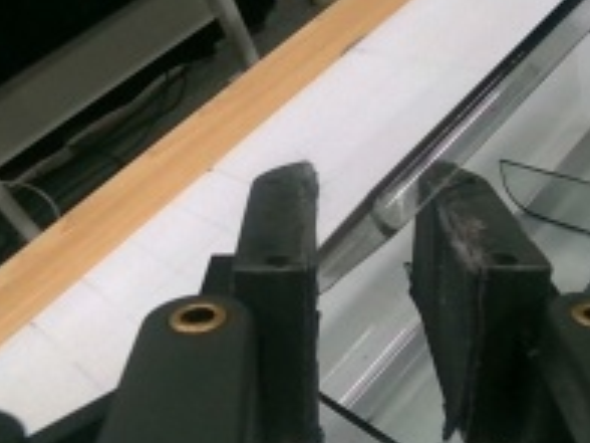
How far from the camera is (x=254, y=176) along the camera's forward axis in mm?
344

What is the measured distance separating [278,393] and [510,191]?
0.629ft

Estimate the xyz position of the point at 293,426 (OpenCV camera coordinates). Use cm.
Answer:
(0.0, 2.7, 8.4)

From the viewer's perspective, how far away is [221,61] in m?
2.146

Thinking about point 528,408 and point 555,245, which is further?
point 555,245

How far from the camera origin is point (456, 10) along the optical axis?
0.399 meters

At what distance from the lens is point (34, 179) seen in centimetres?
196.5

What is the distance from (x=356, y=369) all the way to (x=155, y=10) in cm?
164.7

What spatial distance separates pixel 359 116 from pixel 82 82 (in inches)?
56.81

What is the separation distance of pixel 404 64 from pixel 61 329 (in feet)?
0.752

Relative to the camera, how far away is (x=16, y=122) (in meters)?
1.574

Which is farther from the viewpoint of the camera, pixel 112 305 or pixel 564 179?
pixel 112 305

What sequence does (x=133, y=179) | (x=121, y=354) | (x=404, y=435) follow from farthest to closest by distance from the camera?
1. (x=133, y=179)
2. (x=121, y=354)
3. (x=404, y=435)

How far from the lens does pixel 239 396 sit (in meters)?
0.063

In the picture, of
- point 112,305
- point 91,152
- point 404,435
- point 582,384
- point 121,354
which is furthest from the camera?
point 91,152

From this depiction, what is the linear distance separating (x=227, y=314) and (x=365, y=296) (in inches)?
7.07

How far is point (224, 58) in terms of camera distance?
2.148m

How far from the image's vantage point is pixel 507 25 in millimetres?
367

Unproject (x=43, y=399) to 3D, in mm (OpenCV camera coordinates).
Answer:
(-105, 75, 276)

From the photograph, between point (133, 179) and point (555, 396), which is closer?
point (555, 396)

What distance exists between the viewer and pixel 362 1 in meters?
0.503

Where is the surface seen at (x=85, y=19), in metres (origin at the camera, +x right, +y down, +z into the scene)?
(-0.498, -0.481, 1.628)

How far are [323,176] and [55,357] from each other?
5.87 inches
